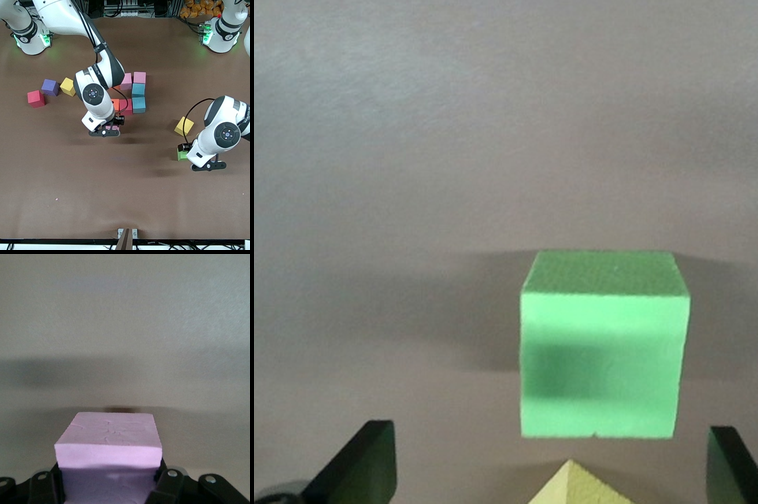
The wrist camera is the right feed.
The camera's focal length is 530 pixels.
Q1. Is the green block near (602, 344) beyond where the jaws end up after a 1.4 centimeters advance along their pointing direction?
A1. yep

Q2. With depth held fixed, what translation aligns the gripper with the green block near (602, 344)? Answer in a sentence.
A2. Move the gripper 1.6 centimeters to the right and 2.6 centimeters up.

